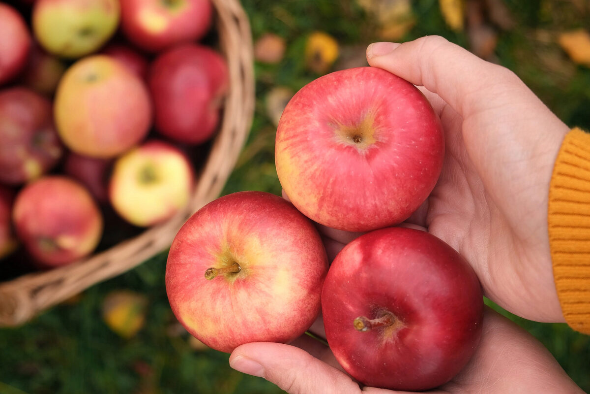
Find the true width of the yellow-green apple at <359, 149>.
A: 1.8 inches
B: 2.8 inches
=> B
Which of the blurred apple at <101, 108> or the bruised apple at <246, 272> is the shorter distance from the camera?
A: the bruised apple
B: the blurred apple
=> A
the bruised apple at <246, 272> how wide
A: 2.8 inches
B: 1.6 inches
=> A
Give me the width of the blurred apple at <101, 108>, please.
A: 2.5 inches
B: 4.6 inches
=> A
